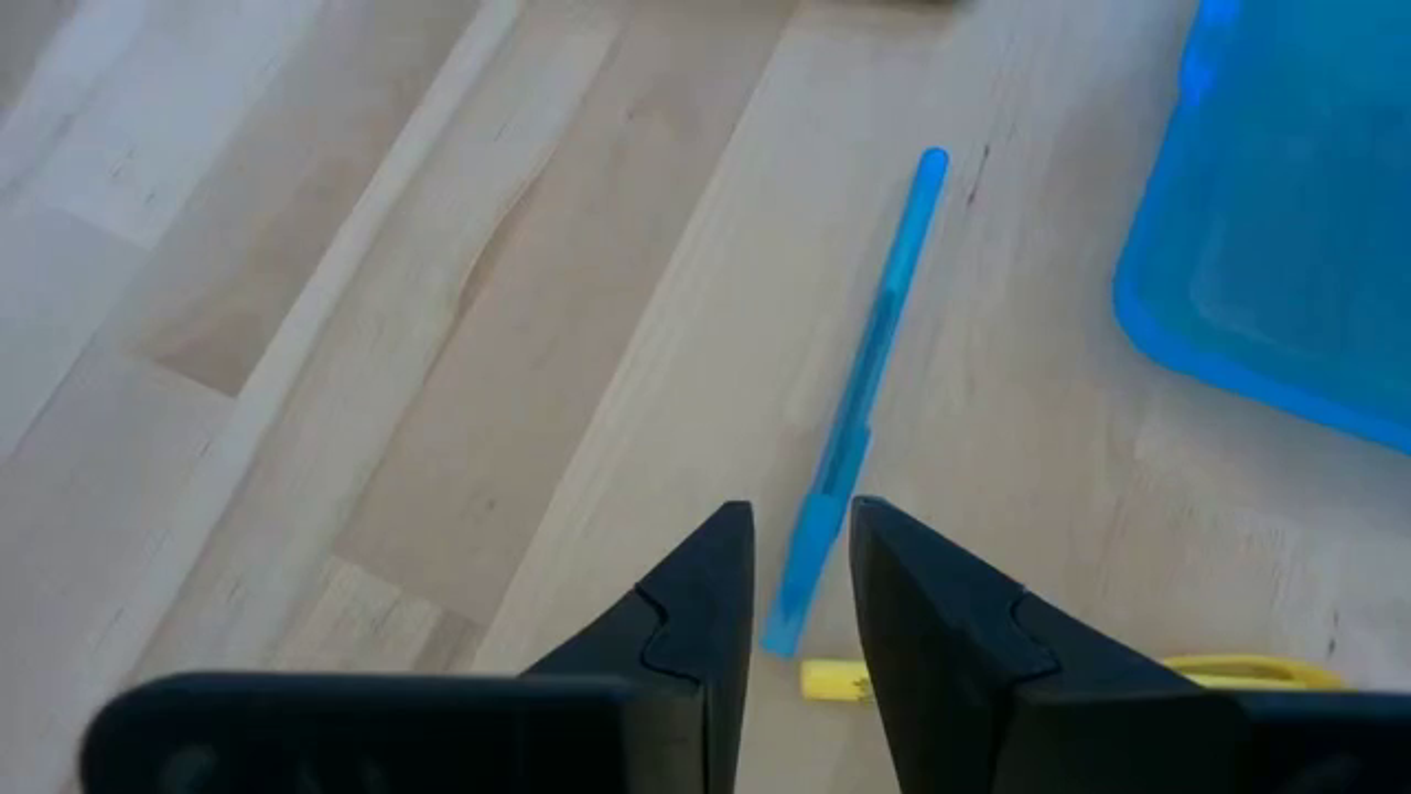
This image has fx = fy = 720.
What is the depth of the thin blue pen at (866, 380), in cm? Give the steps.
Physical size ≈ 15.3 cm
Opposite edges: (776, 651), (943, 151)
Size in the image = sqrt((943 - 776)^2 + (651 - 151)^2) = 527 px
Depth = focal length * physical size / size in the image = 720 * 15.3 / 527 = 20.9 cm
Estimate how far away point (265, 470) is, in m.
0.190
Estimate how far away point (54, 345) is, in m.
0.198
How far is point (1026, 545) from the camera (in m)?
0.188
